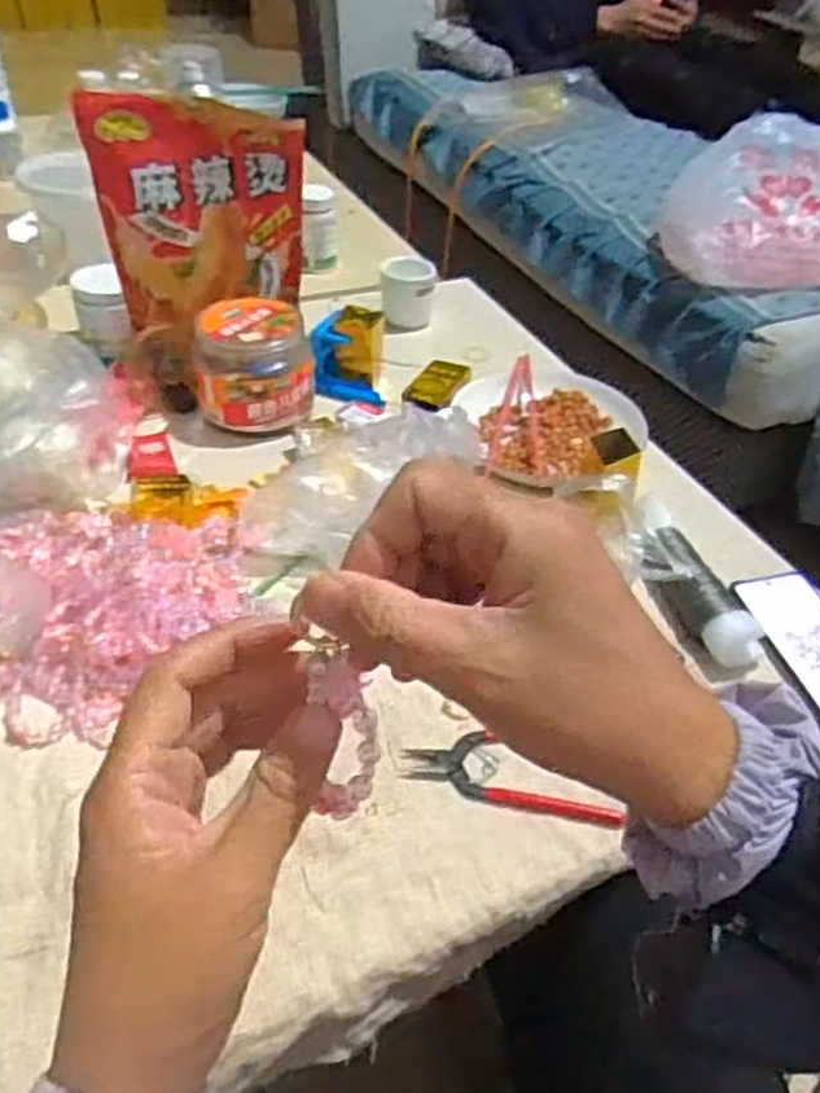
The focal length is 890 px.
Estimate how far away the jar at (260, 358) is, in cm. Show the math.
Edges: (254, 297), (255, 436)
Real size: about 13.5 cm
Size in pixels = sqrt((255 - 254)^2 + (436 - 297)^2) = 139 px
Distance = focal length * real size / size in pixels = 890 * 13.5 / 139 = 86.4 cm
